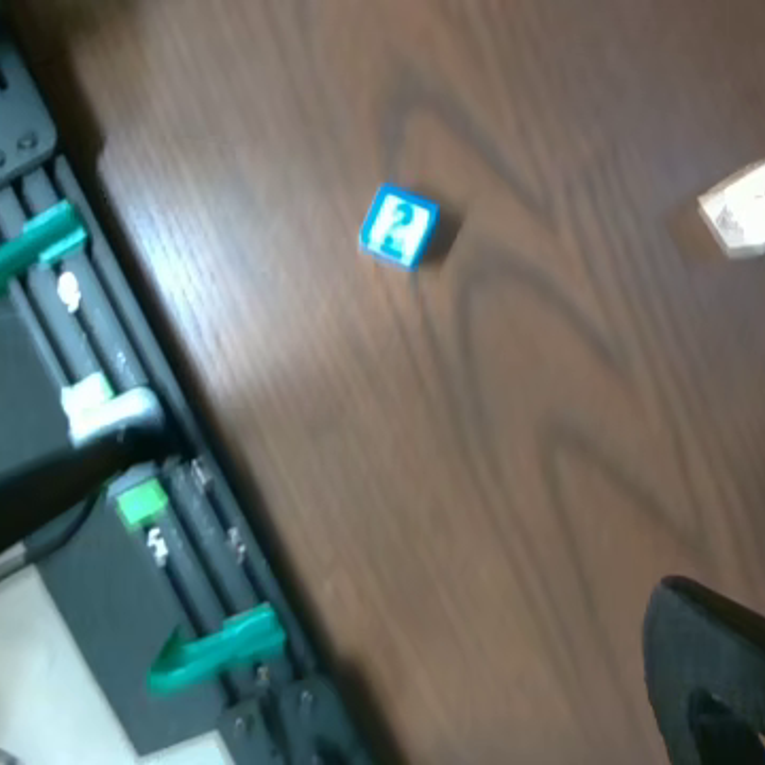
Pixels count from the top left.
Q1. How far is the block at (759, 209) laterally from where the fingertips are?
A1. right by 20.5 cm

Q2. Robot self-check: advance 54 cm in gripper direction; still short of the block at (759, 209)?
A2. nope

